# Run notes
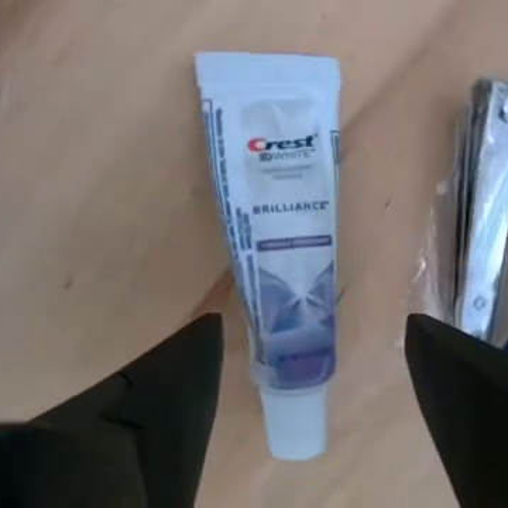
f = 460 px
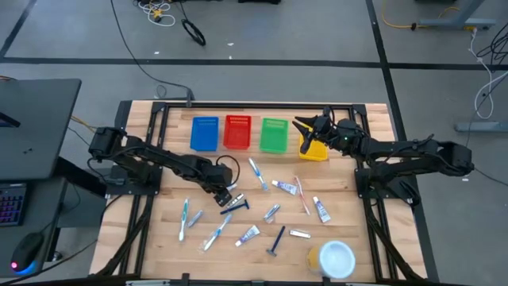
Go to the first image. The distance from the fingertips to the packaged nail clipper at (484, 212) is sixty millimetres.
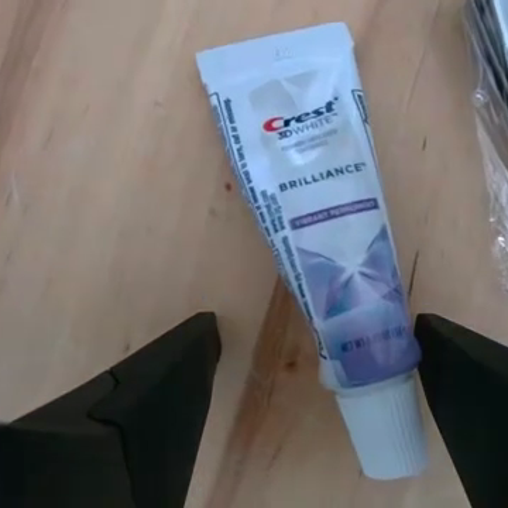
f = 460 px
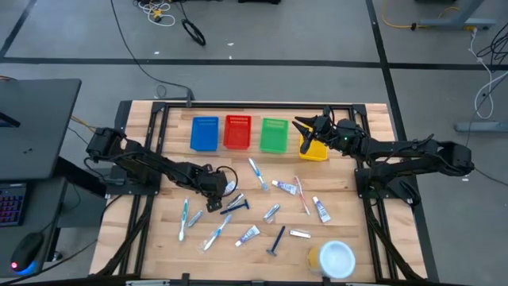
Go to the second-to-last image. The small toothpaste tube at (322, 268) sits ninety-four millimetres from the camera.
